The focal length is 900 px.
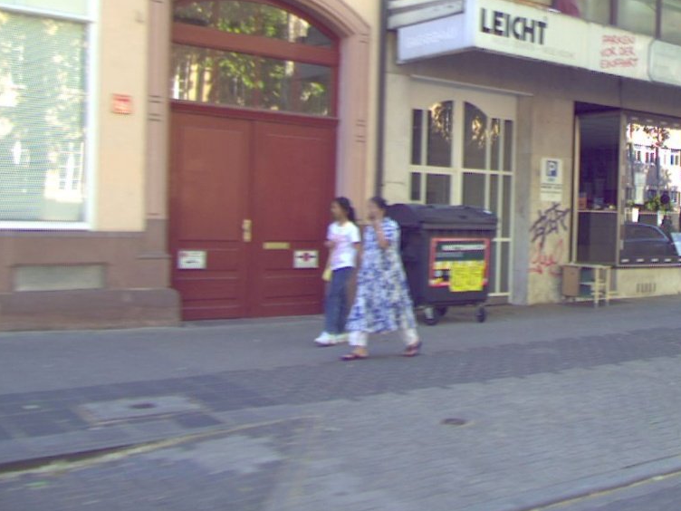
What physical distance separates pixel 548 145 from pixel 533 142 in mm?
299

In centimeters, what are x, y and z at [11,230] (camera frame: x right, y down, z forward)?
(-326, -25, 947)

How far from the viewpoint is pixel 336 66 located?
1177cm

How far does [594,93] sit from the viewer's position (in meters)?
14.1

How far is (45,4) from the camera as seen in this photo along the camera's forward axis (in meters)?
9.60

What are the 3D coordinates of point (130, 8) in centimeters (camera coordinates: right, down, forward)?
(-225, -260, 1007)

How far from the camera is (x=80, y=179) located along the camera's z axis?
9.93 meters

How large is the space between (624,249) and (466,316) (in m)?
6.22

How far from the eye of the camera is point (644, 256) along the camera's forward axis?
14.9 m

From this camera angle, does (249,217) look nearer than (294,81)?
Yes

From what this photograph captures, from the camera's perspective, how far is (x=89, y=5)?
983cm

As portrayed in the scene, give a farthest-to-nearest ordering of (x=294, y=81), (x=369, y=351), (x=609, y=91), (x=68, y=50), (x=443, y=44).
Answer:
1. (x=609, y=91)
2. (x=294, y=81)
3. (x=443, y=44)
4. (x=68, y=50)
5. (x=369, y=351)

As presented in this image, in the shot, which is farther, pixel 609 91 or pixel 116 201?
pixel 609 91

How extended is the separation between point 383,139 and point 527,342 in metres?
3.55

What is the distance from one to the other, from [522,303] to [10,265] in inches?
275

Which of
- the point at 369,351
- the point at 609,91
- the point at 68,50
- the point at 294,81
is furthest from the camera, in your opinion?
the point at 609,91

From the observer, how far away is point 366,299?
28.1ft

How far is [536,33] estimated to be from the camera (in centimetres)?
1080

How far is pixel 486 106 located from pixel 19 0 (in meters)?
6.66

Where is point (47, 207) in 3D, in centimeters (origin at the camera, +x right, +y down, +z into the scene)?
(-302, -50, 984)

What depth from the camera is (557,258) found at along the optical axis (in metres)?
13.8

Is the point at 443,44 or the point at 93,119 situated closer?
the point at 93,119

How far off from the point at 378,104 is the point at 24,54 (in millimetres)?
4346
